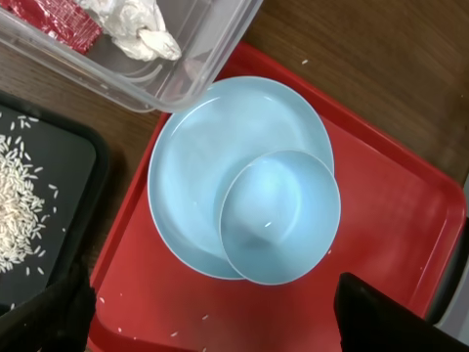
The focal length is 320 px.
Move the jaws to point at the white tissue: how far each way?
[1] 6 cm left, 7 cm up
[2] 6 cm left, 7 cm down
[3] 6 cm right, 7 cm up
[4] 6 cm right, 7 cm down
1
In the wrist cam, what up/down offset separates the end effector's pointing axis from the red wrapper?
[1] 8 cm down
[2] 8 cm up
2
lateral delta fingertips to the red wrapper
[1] 10 cm left
[2] 10 cm right
1
How far must the jaws travel forward to reach the level of the white tissue?
[1] 12 cm
[2] 17 cm
2
How far does the hand have to reach forward to get level with the red wrapper?
[1] 16 cm
[2] 26 cm
1
